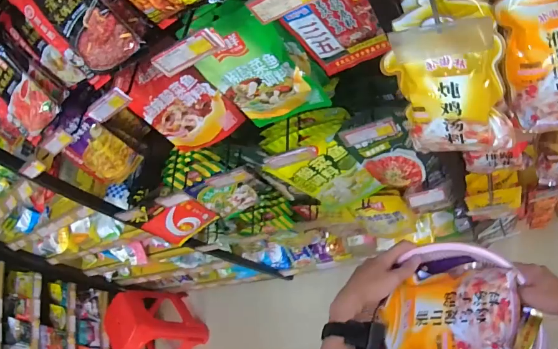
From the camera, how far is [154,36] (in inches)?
21.10

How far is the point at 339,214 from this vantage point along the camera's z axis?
108.8 cm

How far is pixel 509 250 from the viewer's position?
1.246m

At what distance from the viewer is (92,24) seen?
0.471 m

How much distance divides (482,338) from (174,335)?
1.667 m

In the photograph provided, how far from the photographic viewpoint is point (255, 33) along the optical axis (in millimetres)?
556

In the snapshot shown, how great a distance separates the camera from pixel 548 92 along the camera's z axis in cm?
38.4

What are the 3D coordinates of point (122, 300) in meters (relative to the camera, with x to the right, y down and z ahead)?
(-0.793, 0.584, 1.696)

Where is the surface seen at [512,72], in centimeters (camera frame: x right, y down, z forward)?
(28.4, -13.3, 40.4)

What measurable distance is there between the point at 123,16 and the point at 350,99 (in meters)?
0.489

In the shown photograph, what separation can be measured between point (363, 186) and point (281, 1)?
561mm

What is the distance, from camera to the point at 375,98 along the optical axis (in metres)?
0.753

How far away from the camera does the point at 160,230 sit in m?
1.142

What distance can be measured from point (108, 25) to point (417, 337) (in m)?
0.621

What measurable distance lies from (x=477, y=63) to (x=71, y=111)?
0.868 m

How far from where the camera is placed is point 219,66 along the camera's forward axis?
0.631m

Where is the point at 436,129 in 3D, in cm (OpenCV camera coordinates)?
(19.5, -5.8, 44.9)

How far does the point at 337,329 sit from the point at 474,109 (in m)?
0.343
